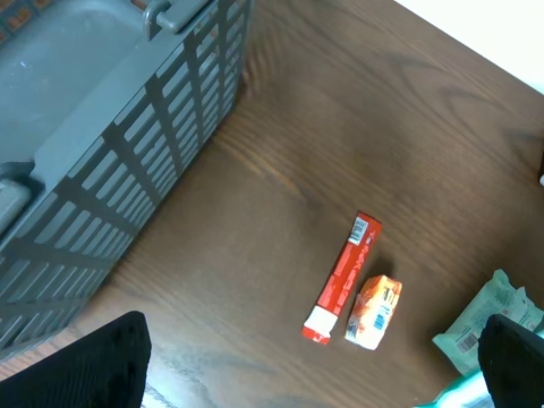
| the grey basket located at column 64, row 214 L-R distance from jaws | left by 14.6 centimetres |
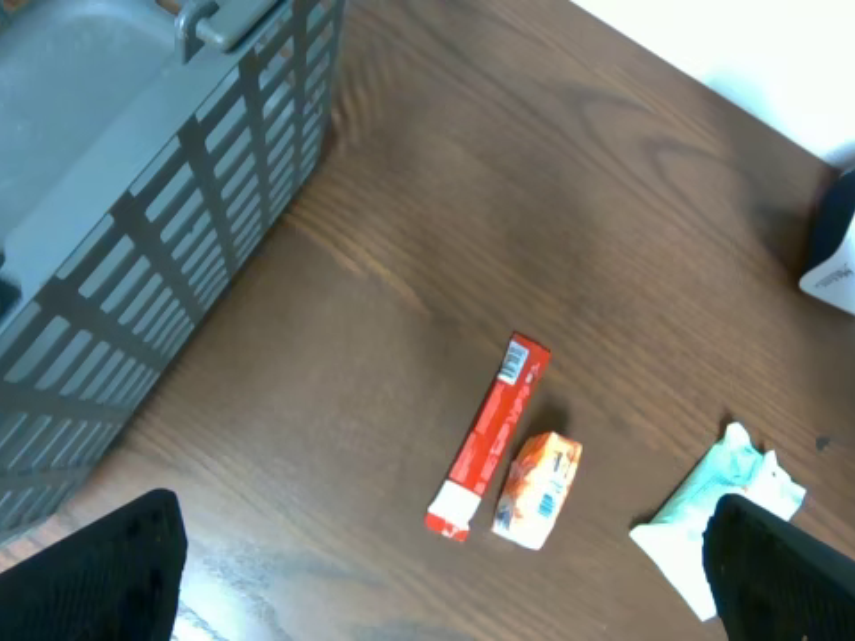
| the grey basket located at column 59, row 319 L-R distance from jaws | left by 14.2 centimetres |
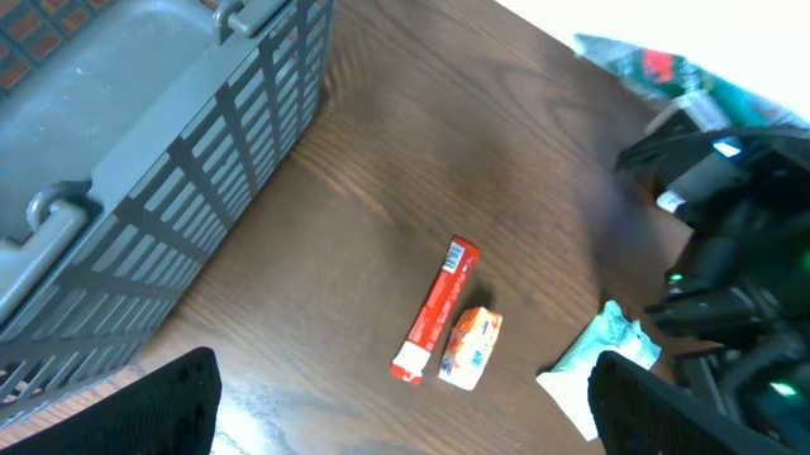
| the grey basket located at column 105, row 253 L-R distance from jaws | left by 14.9 centimetres |
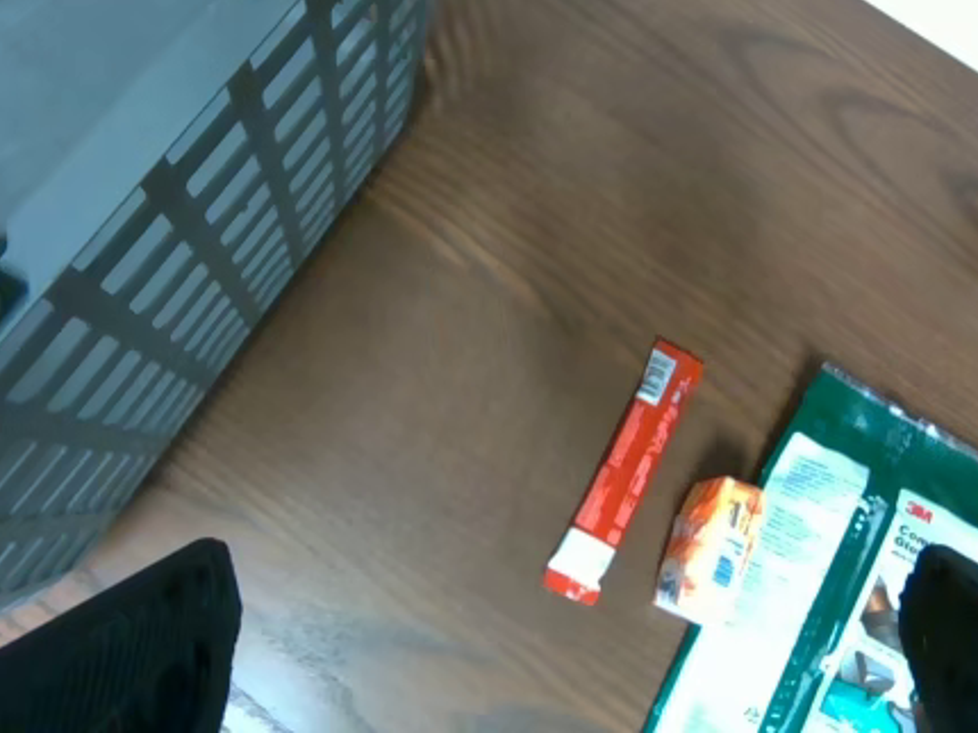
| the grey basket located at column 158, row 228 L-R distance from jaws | left by 12.5 centimetres |
